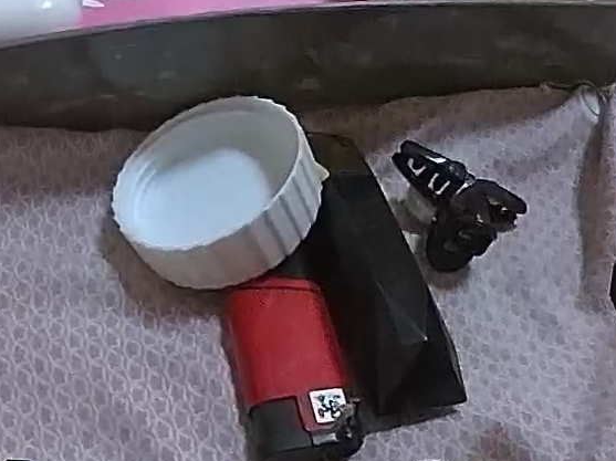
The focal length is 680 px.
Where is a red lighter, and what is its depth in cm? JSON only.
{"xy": [293, 363], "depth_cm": 15.0}
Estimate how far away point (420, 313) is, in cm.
15.0
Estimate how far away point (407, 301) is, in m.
0.15
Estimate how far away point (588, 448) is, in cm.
14.0
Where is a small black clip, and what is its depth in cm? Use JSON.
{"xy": [459, 208], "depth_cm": 17.3}
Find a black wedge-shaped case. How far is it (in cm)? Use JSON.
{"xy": [382, 291], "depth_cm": 15.2}
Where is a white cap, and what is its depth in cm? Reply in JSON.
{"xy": [216, 191], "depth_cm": 16.2}
